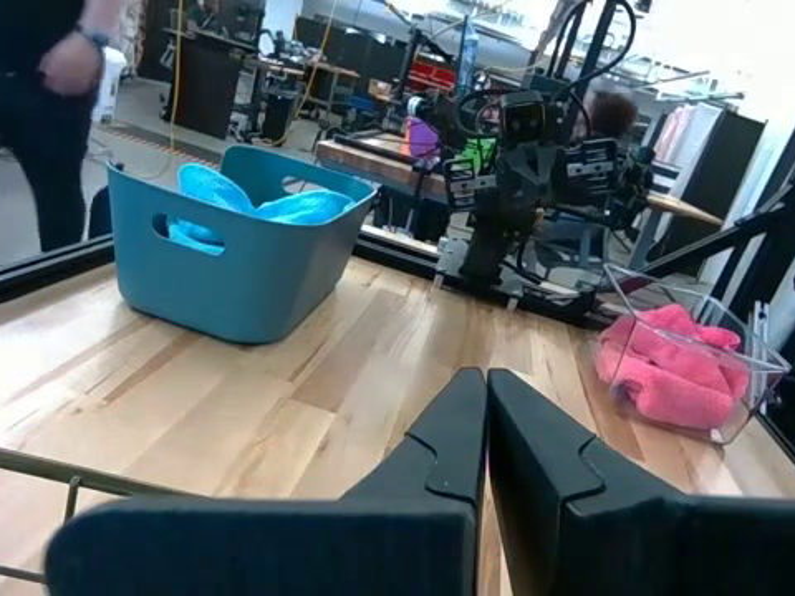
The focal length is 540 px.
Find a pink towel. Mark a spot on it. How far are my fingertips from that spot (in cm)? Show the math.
Where the fingertips would meet: at (490, 396), depth ≈ 11.0 cm
Pink towel: at (681, 381), depth ≈ 53.6 cm
Forward = object depth - fingertip depth = 53.6 - 11.0 = 42.6 cm
Right of the fingertips ≈ 23.1 cm
Down from the fingertips ≈ 6.0 cm
Distance = sqrt(forward^2 + right^2 + down^2) = sqrt(42.6^2 + 23.1^2 + 6.0^2) = 48.8 cm
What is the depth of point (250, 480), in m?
0.324
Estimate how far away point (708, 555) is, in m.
0.036
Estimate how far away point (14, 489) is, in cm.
27.2
